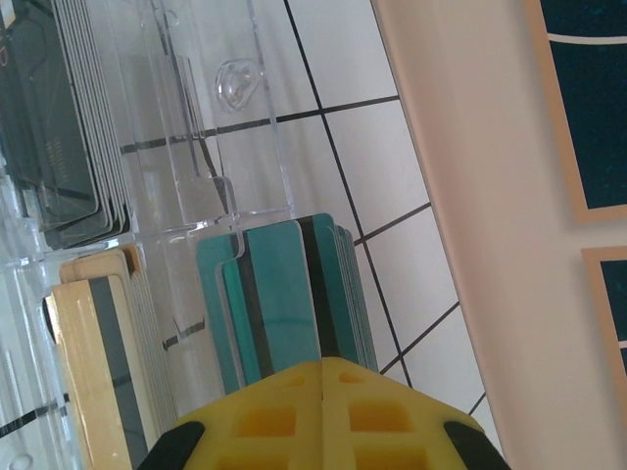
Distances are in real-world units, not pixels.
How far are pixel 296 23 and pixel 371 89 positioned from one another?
8.1 centimetres

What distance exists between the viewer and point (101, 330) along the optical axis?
0.416ft

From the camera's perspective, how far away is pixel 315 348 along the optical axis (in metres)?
0.12

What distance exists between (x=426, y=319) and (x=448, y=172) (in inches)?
5.30

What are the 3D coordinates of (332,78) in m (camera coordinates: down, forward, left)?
(-0.121, 0.292, -0.015)

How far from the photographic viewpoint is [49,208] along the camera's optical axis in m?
0.13

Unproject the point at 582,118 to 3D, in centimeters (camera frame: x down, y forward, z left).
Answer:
(-8.7, 27.7, -19.5)

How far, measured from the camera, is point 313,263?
0.12m

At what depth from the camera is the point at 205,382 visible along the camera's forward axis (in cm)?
20.8

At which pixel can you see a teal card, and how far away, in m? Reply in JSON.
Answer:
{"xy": [284, 294], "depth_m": 0.128}

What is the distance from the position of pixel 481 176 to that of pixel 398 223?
8.9 centimetres

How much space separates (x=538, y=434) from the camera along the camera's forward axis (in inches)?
14.85

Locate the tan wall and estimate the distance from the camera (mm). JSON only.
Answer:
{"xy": [470, 196], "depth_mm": 351}

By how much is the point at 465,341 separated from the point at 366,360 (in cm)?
28.5

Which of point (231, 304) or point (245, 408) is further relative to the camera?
point (231, 304)

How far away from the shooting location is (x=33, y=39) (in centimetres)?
12.0

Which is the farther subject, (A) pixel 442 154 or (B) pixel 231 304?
(A) pixel 442 154

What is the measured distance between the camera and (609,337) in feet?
1.01

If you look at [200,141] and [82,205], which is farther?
[200,141]
